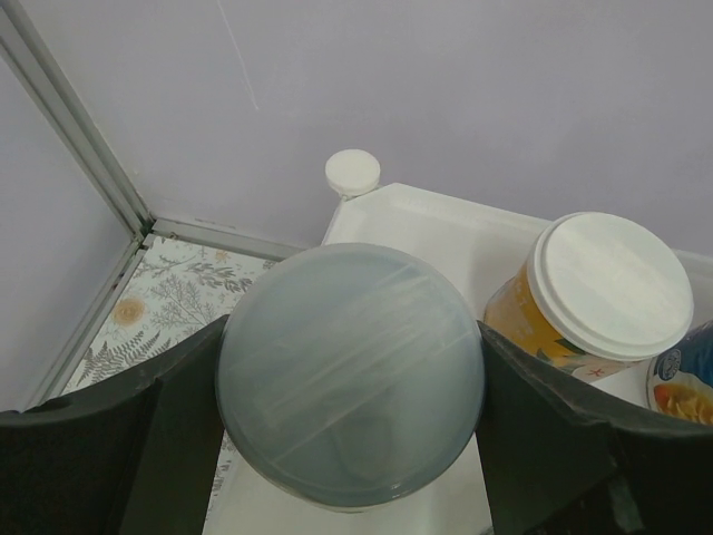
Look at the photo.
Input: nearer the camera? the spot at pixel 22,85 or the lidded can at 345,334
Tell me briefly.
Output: The lidded can at 345,334 is closest.
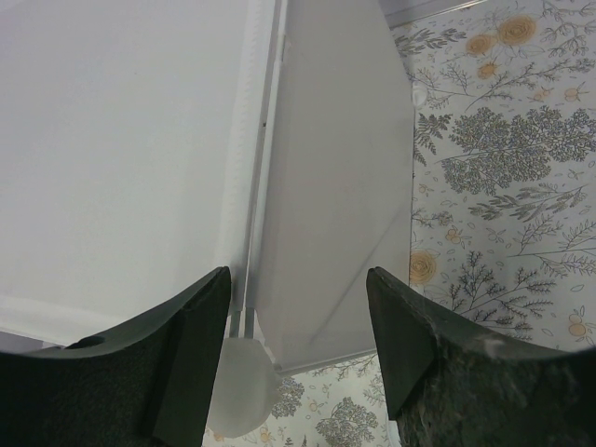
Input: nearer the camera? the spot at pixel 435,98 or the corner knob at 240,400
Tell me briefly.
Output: The corner knob at 240,400 is closest.
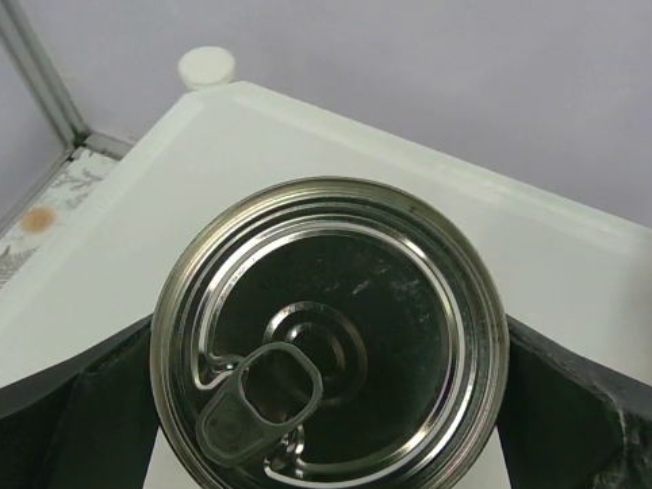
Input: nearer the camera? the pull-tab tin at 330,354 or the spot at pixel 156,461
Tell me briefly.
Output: The pull-tab tin at 330,354 is closest.
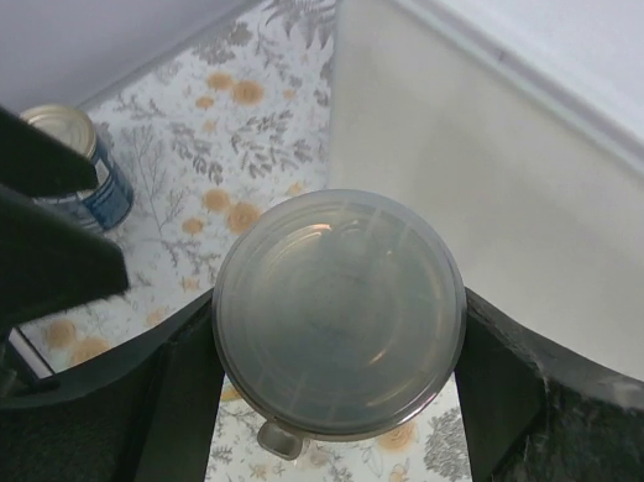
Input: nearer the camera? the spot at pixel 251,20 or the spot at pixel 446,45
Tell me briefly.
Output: The spot at pixel 446,45 is closest.
